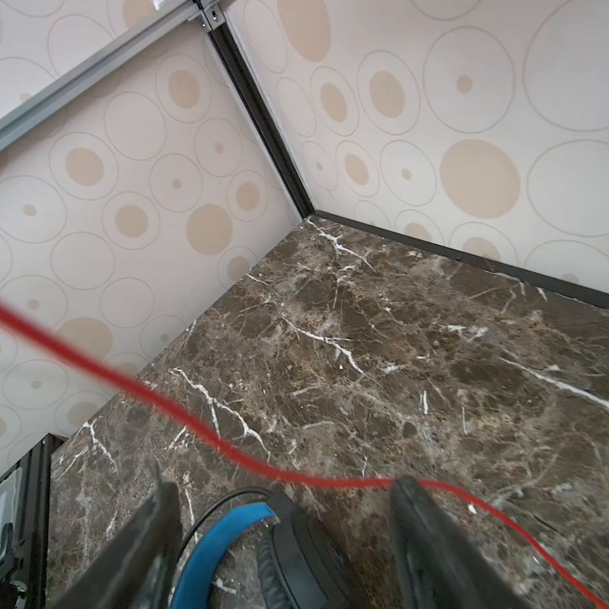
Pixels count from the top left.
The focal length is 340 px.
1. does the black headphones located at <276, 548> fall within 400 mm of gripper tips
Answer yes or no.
Yes
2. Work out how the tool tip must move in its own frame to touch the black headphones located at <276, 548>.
7 mm to the left / 194 mm down / 94 mm forward
